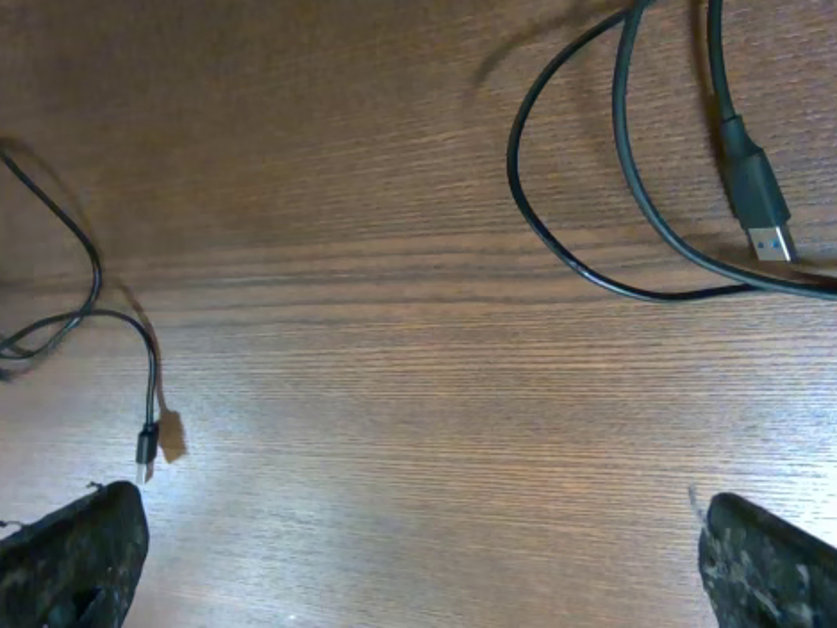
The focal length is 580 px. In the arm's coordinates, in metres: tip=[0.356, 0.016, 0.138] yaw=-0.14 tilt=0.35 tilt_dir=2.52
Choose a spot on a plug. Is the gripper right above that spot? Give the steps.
Plug: pixel (748, 173)
Where the gripper would land: (545, 300)
Error right in the image: about 0.063 m
Error up in the image: about 0.051 m
Image right, in the arm's axes = (cos(yaw), sin(yaw)) = (cos(-0.14), sin(-0.14)) = (0.990, -0.140)
Image up, in the arm's axes = (-sin(yaw), cos(yaw)) = (0.140, 0.990)
Move = error right * image right + error up * image up = 0.063 * (0.990, -0.140) + 0.051 * (0.140, 0.990) = (0.070, 0.042) m
Target = tip + move = (0.356, 0.016) + (0.070, 0.042) = (0.426, 0.058) m
Length of the move = sqrt(0.070^2 + 0.042^2) = 0.082 m
Lined up (within 0.02 m)? 0.082 >= 0.02, so no
